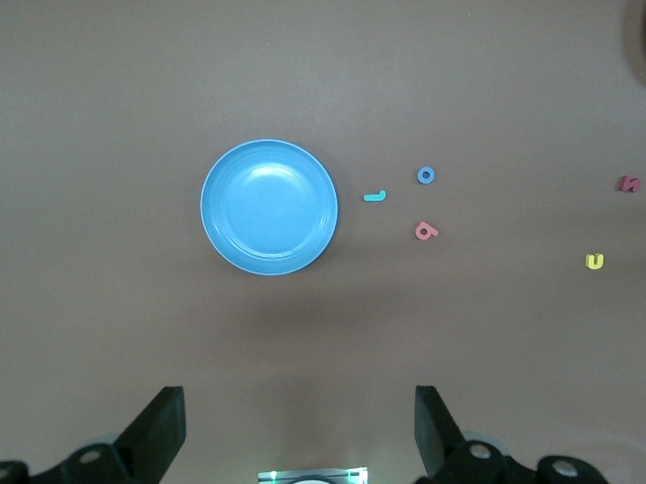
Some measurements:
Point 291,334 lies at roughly 62.9 centimetres from the camera.
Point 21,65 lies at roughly 54.1 centimetres from the camera.
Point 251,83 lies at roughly 55.3 centimetres from the camera.
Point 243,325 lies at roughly 62.5 centimetres from the camera.
